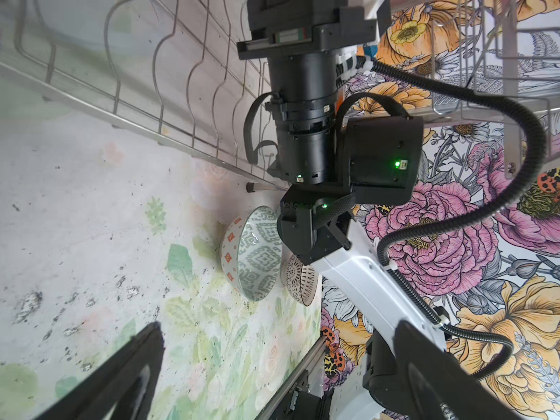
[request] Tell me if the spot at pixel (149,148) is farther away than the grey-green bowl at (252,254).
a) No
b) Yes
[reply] a) No
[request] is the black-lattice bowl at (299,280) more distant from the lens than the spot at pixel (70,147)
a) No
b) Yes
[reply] b) Yes
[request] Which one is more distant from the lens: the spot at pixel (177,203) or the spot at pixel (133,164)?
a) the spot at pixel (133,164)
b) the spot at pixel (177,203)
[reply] b) the spot at pixel (177,203)
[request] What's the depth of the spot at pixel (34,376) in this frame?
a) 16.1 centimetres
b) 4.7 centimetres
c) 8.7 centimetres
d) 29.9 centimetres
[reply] a) 16.1 centimetres
